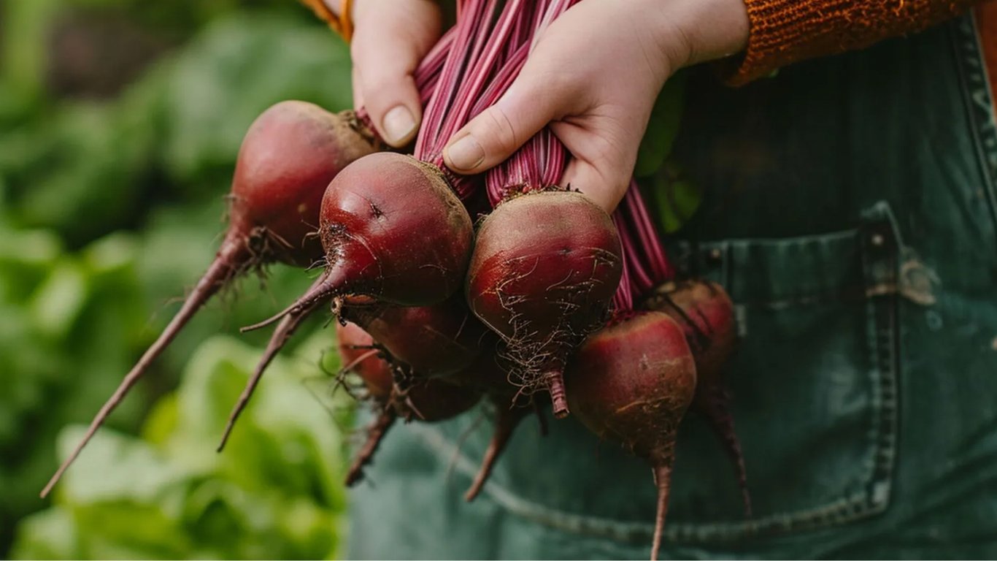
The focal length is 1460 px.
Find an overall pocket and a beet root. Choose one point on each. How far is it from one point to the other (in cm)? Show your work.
Overall pocket: pixel (775, 410), depth ≈ 62.5 cm
Beet root: pixel (262, 212), depth ≈ 56.9 cm
Offset in the image plane ≈ 22.6 cm
Depth offset = 62.5 − 56.9 = 5.6 cm
Distance = √(offset in the image plane² + depth offset²) = √(22.6² + 5.6²) = 23.3 cm
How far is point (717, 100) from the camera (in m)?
0.603
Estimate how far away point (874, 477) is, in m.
0.614
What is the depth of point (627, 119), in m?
0.532
